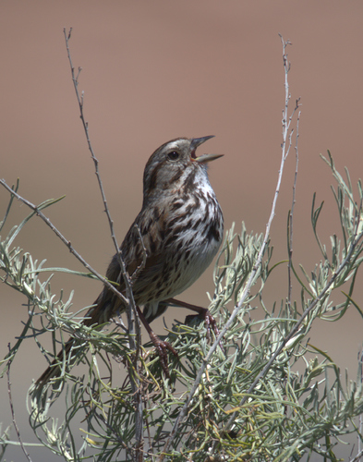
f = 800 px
How long is the song sparrow physically? In centimetres, please. Tell me briefly.
The estimated length of the song sparrow is 14.2 cm.

From where this photo was taken, how far away is the song sparrow? In centimetres, please. Tell me briefly.
The depth of the song sparrow is 37.4 cm.

